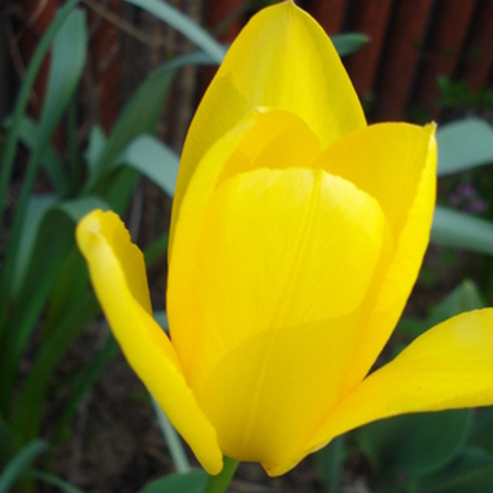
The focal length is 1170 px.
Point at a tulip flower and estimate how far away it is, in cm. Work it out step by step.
Pixel: (303, 269)
Edges: (201, 103), (390, 412)
Apparent size = sqrt((390 - 201)^2 + (412 - 103)^2) = 362 px
Physical size ≈ 5.8 cm
Depth = focal length * physical size / apparent size = 1170 * 5.8 / 362 = 18.7 cm
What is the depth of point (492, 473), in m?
0.368
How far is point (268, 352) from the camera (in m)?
0.187
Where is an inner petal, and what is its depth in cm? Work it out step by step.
Pixel: (281, 303)
Edges: (248, 459), (309, 168)
Apparent size = sqrt((309 - 248)^2 + (459 - 168)^2) = 297 px
Physical size ≈ 4.7 cm
Depth = focal length * physical size / apparent size = 1170 * 4.7 / 297 = 18.5 cm
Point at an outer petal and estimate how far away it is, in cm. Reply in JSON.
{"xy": [466, 367], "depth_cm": 18.8}
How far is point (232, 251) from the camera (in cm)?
18.0
